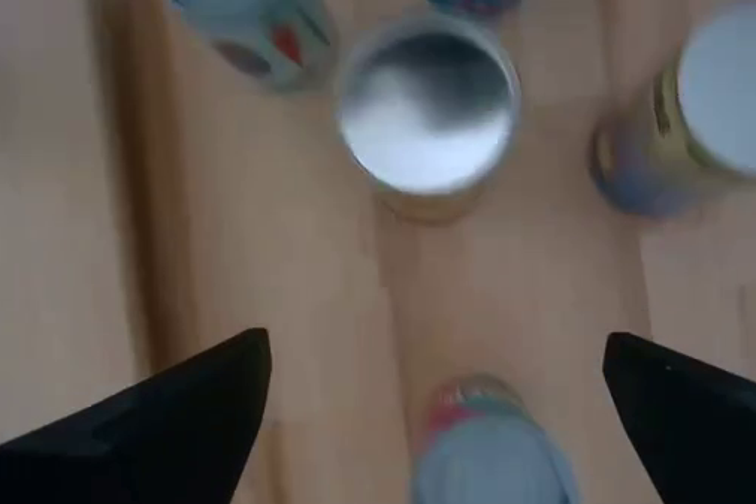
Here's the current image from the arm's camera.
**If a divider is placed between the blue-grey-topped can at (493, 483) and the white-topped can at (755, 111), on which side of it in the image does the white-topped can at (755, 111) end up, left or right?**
right

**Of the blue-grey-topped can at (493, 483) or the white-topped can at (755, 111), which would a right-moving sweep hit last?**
the white-topped can

